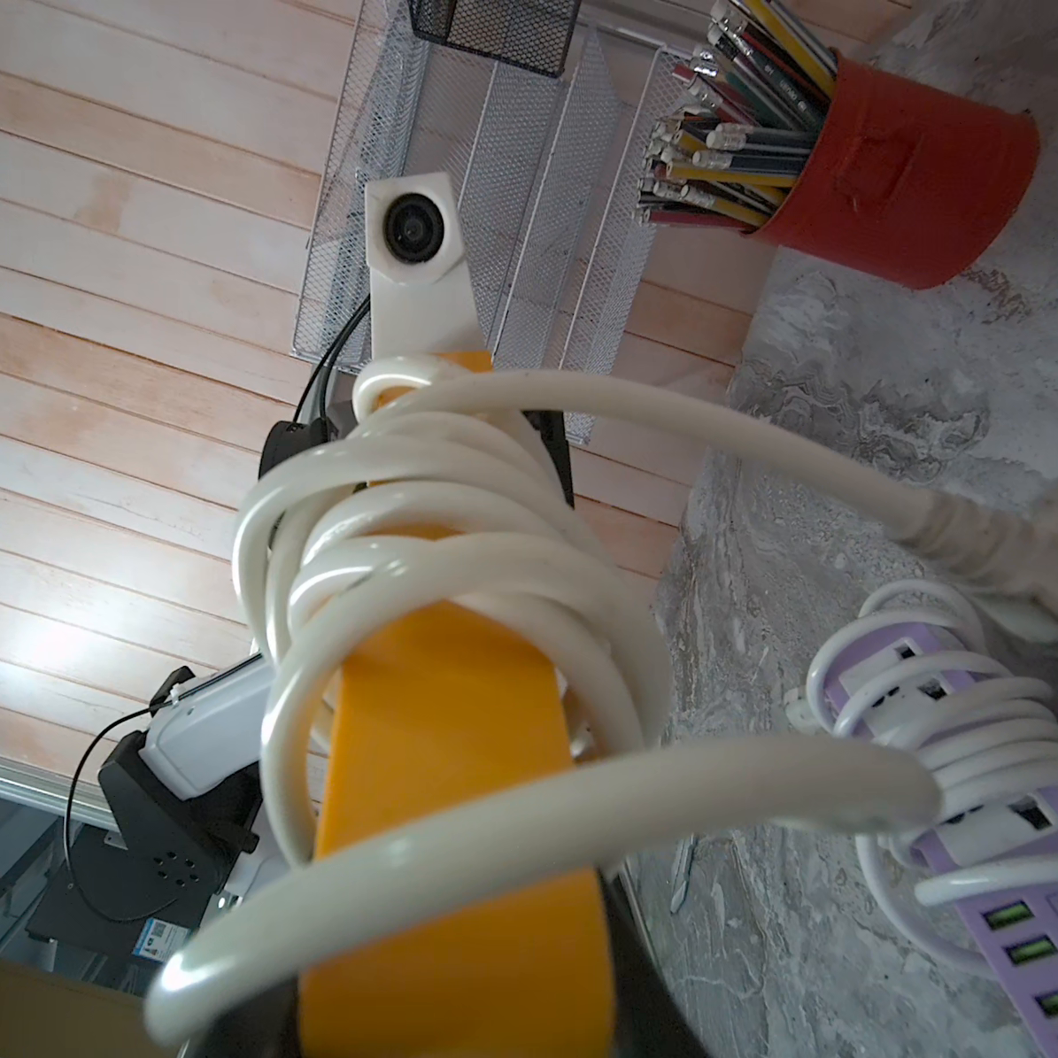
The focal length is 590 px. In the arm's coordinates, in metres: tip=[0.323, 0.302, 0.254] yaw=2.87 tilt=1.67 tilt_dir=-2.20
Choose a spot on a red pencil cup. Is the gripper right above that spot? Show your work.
Red pencil cup: pixel (918, 171)
Spot straight below the gripper: (460, 863)
Gap right in the picture ≈ 0.274 m
Gap up in the picture ≈ 0.250 m
Picture right, in the arm's axes = (cos(yaw), sin(yaw)) = (cos(2.87), sin(2.87)) = (-0.963, 0.268)
Picture up, in the arm's axes = (-sin(yaw), cos(yaw)) = (-0.268, -0.963)
Move = gap right × picture right + gap up × picture up = 0.274 × (-0.963, 0.268) + 0.250 × (-0.268, -0.963) = (-0.331, -0.167) m
New position = tip + move = (0.323, 0.302) + (-0.331, -0.167) = (-0.008, 0.135) m
Distance to move = √((-0.331)² + (-0.167)²) = 0.371 m
Lined up (within 0.02 m)? 0.371 ≥ 0.02, so no
